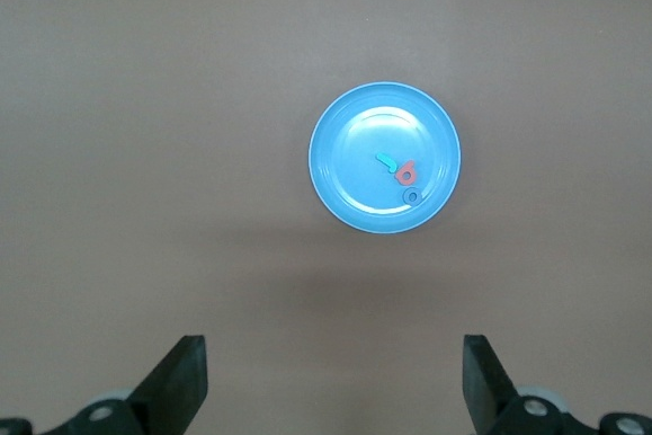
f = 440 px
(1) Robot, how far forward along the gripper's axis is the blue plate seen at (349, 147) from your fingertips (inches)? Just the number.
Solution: 16.8
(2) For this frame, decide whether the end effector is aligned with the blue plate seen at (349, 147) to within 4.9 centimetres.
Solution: no
